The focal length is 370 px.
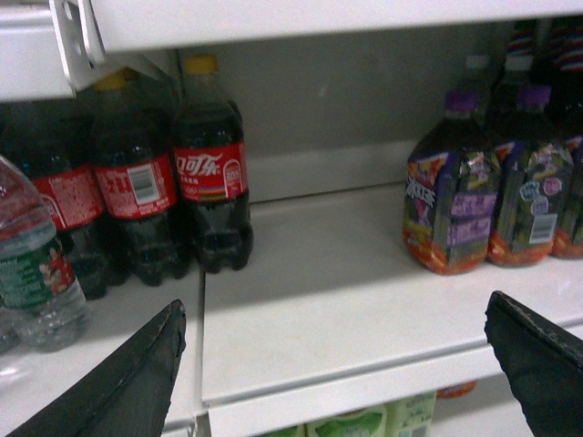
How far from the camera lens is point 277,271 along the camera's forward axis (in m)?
0.444

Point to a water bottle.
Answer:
(36, 272)

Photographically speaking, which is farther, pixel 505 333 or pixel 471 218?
pixel 471 218

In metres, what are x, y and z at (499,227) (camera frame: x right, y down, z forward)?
(0.222, 0.002, 0.400)

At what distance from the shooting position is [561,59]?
0.417 metres

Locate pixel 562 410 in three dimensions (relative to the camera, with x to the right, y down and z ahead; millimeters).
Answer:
(55, 38, 76)

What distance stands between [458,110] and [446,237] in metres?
0.131

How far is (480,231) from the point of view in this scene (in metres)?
0.392

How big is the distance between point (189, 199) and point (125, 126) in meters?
0.096

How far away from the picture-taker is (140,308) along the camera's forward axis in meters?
0.410

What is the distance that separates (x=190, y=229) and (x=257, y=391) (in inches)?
8.16

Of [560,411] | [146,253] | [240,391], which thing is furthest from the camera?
[146,253]

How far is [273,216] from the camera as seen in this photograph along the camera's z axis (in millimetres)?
558

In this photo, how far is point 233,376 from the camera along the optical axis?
0.312 m

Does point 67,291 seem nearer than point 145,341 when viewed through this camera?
No

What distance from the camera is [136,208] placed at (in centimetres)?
38.6

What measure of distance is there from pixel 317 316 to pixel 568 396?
30.7cm

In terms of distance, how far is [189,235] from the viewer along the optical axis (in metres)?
0.439
